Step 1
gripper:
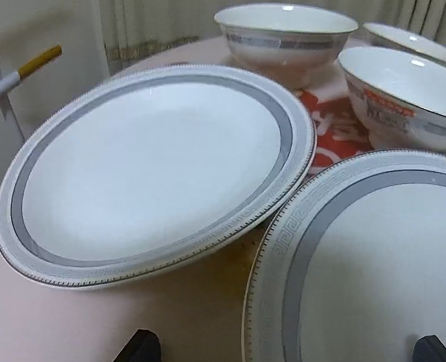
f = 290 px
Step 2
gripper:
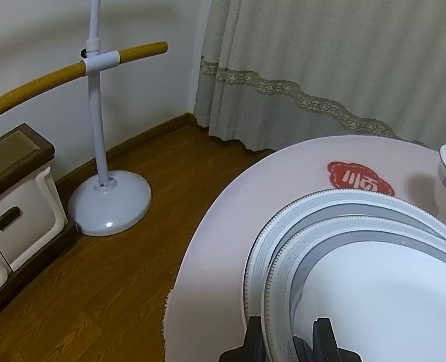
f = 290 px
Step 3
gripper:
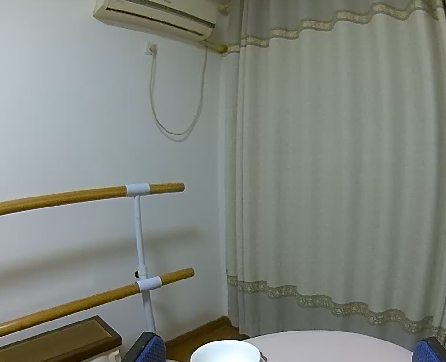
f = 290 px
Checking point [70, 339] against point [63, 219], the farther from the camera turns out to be point [63, 219].
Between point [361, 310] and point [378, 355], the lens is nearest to point [378, 355].
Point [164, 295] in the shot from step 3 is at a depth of 1846 mm.
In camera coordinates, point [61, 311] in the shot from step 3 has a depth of 1056 mm.
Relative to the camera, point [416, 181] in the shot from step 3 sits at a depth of 1144 mm.
